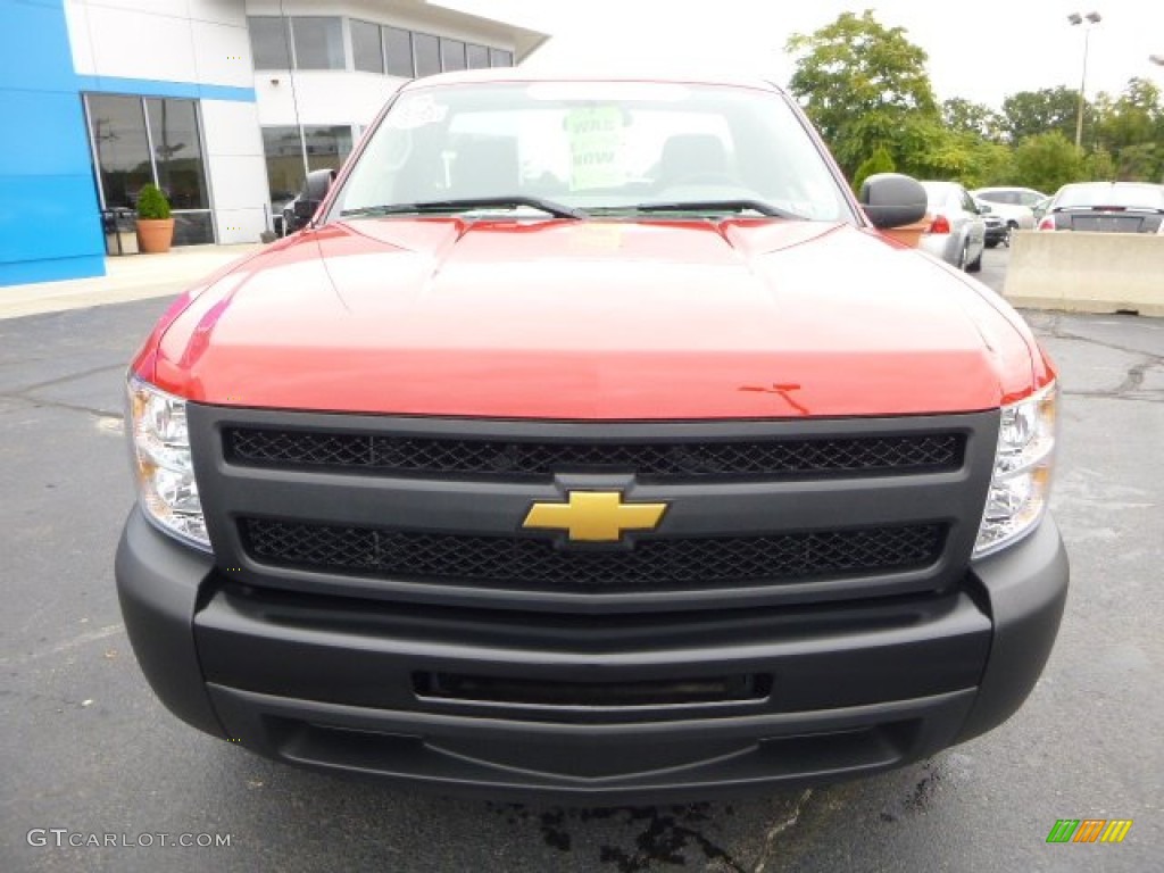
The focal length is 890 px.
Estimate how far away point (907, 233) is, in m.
5.188
